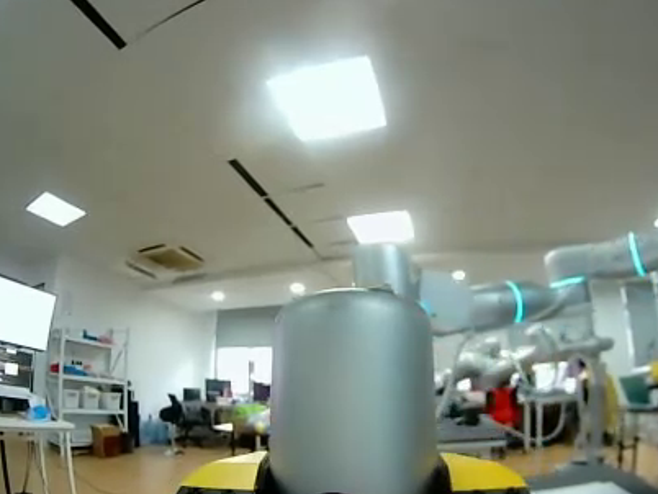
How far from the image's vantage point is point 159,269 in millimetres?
4615

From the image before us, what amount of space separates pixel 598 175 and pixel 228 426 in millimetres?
3672

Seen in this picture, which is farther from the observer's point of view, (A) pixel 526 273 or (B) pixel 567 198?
(A) pixel 526 273

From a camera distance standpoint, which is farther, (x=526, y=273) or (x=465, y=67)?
(x=526, y=273)

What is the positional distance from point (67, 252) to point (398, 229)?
437.0 centimetres

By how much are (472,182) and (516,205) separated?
2.164 feet

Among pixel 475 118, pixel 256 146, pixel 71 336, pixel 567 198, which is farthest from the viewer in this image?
pixel 71 336

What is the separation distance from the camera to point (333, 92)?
6.211 ft

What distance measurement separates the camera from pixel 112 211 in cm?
307.5

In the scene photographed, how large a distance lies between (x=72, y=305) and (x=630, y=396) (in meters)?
6.169

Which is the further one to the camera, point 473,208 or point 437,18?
point 473,208

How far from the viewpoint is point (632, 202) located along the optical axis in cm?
261.5

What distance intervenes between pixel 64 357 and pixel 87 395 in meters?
0.674

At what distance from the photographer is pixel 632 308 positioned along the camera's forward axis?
4.089 m

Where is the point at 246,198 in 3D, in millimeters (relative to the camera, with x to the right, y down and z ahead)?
(-753, -455, 3102)

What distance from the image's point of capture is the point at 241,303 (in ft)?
19.409

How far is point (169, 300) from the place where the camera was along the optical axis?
5.690 m

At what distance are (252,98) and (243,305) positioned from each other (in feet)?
15.155

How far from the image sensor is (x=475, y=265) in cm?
430.6

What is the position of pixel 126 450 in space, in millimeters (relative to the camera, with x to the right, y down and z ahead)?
(-2756, 2489, 3402)

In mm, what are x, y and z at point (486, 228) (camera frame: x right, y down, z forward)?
(1717, -254, 3542)

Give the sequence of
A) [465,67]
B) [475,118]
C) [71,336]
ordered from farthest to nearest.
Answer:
[71,336]
[475,118]
[465,67]

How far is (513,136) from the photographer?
7.259 ft
